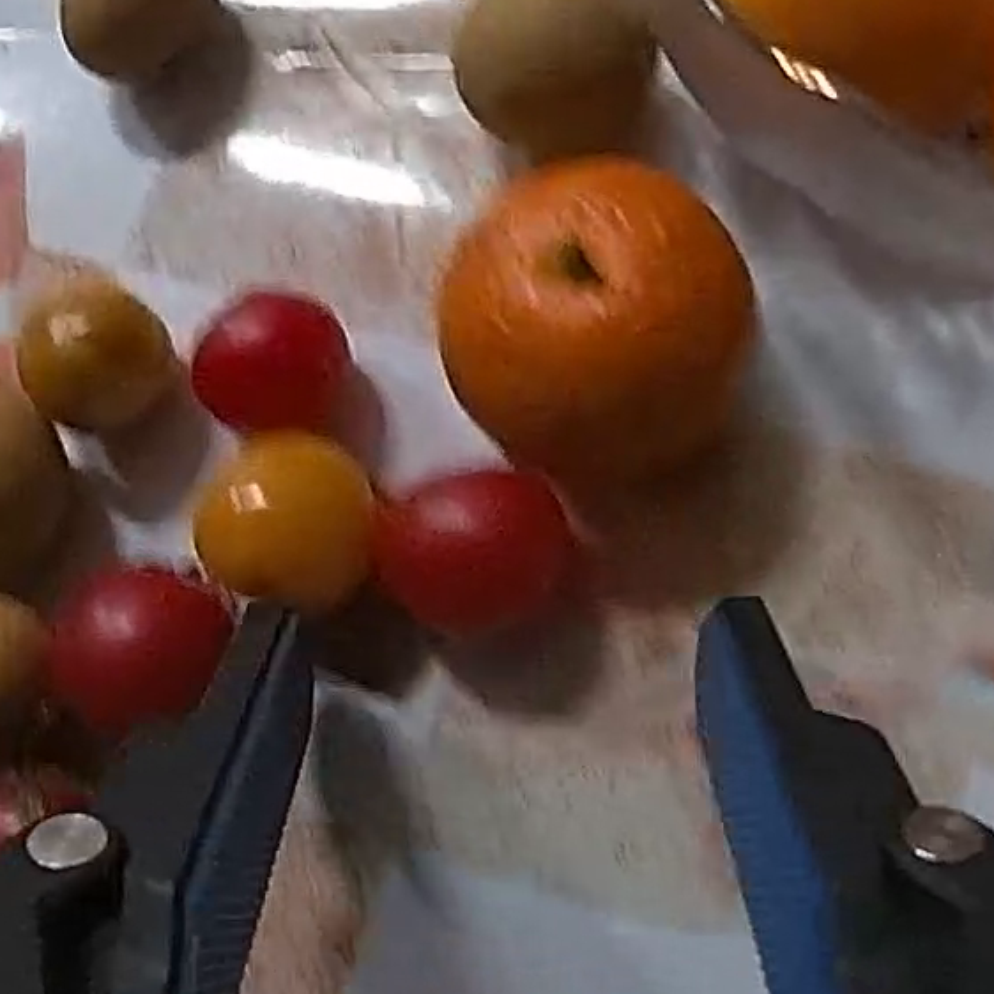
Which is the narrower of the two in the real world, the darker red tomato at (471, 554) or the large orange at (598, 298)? The darker red tomato.
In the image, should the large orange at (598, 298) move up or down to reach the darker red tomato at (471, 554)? Down.
